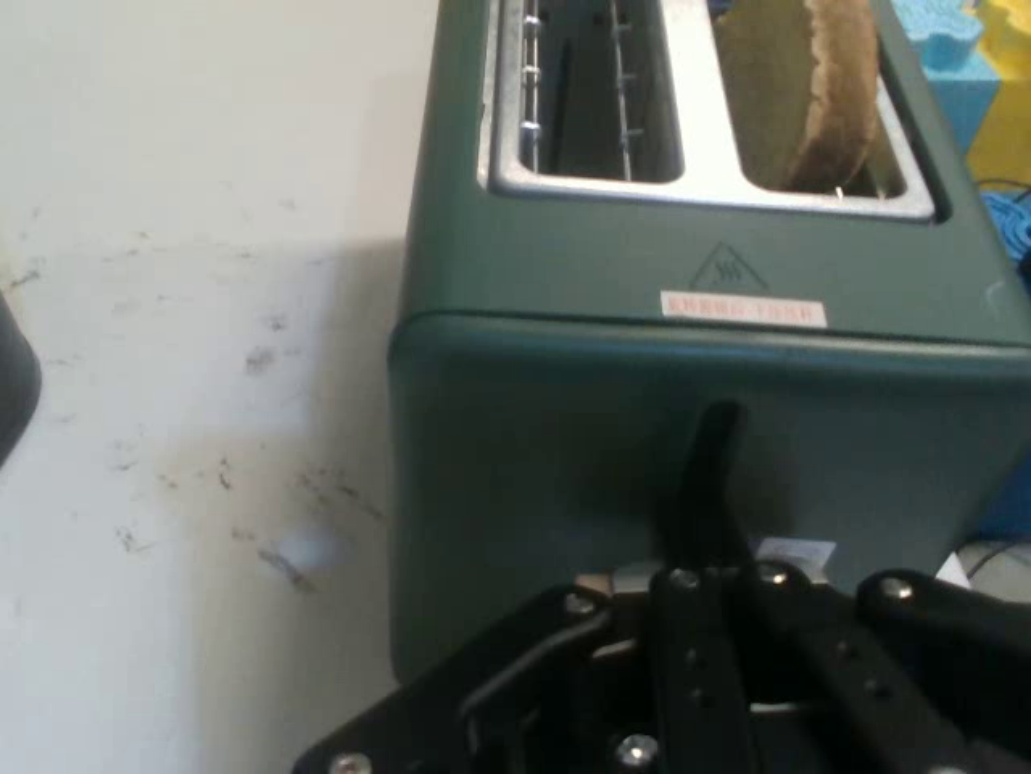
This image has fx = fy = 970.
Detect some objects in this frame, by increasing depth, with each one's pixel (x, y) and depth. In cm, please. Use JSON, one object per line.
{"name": "green toaster", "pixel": [595, 268], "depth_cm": 18.1}
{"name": "bread slice", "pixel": [799, 76], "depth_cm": 22.7}

